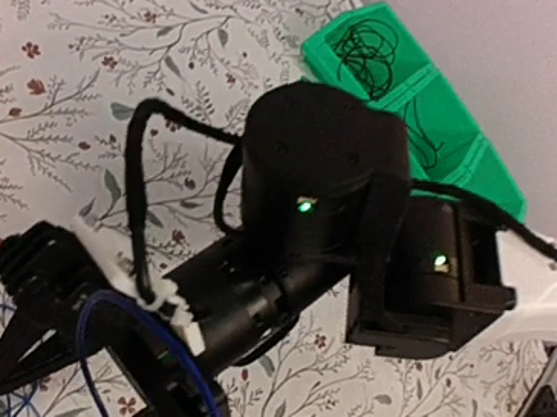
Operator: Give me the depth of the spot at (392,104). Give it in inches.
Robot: ~23.5 inches
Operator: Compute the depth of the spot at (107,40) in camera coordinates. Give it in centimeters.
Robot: ~45.0 centimeters
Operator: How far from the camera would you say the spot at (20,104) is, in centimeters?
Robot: ~36.6 centimeters
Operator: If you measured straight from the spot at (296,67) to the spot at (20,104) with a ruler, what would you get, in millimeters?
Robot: ~348 millimeters
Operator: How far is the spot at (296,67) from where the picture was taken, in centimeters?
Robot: ~61.8 centimeters
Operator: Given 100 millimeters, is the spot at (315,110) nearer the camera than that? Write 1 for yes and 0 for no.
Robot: 0
